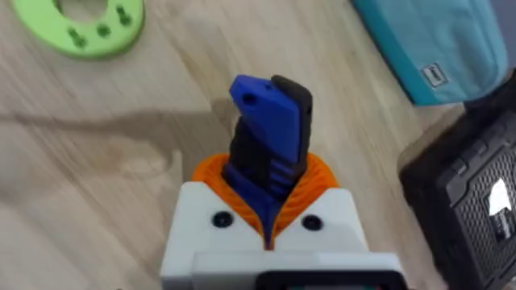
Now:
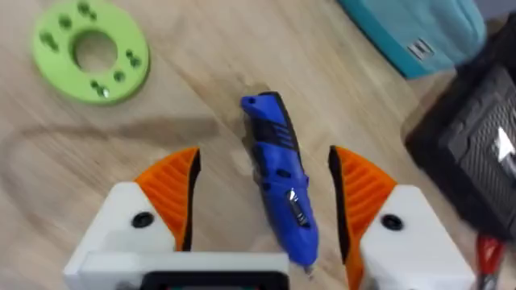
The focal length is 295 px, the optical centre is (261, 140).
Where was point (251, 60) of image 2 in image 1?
[254, 49]
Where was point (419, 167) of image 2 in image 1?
[409, 205]
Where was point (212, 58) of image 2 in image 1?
[213, 36]
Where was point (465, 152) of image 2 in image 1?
[462, 197]
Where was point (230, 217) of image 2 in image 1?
hidden
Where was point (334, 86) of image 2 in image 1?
[337, 97]
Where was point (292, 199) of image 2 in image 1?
hidden
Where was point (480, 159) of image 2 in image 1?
[475, 209]
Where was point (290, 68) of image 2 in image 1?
[295, 67]
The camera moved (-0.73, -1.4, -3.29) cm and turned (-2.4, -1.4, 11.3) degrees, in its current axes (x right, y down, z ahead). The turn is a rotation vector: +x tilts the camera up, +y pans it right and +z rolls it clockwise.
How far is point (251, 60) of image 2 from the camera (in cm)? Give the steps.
Match in image 1: (254, 49)
Lens distortion: small
Without the rotation = (254, 49) rotated by (2.4, 1.4, -11.3) degrees = (242, 38)
Parallax in y = 38 - 60 = -22 px
Pixels from centre = 38 - 140 = -102 px
Depth = (focal length * move down - pixels from centre * move ahead) / parallax = (295 * (-1.4) - (-102) * (-3.29)) / (-22) = (-413 - 335.58) / (-22) = -748.58 / (-22) = 34.0 cm
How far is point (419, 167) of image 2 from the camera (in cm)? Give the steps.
Match in image 1: (409, 205)
Lens distortion: small
Without the rotation = (409, 205) rotated by (2.4, 1.4, -11.3) degrees = (426, 162)
Parallax in x = 426 - 419 = 7 px, too small to triangulate
Estimated depth ~ 43.8 cm
